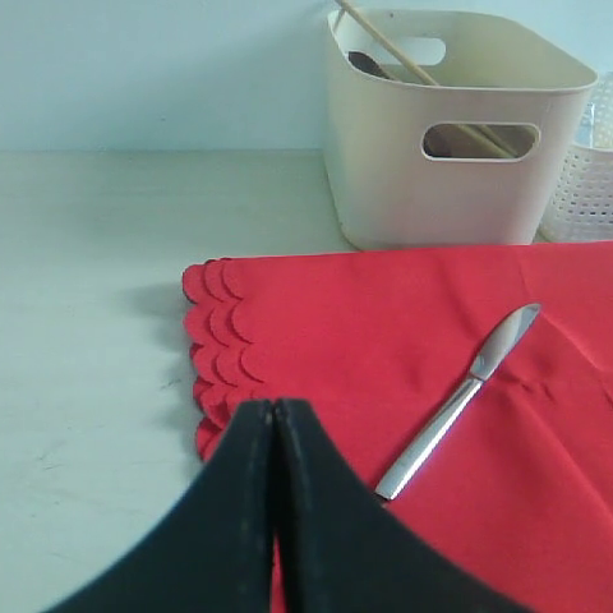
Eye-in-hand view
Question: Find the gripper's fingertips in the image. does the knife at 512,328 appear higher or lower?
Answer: Higher.

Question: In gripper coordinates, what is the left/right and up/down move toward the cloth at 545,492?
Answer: Right: 0.139 m, then down: 0.141 m.

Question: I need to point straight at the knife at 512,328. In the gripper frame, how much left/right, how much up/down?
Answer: Right: 0.161 m, then down: 0.106 m.

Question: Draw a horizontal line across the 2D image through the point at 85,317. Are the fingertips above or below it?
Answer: Below.

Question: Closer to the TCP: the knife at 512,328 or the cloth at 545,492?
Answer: The cloth.

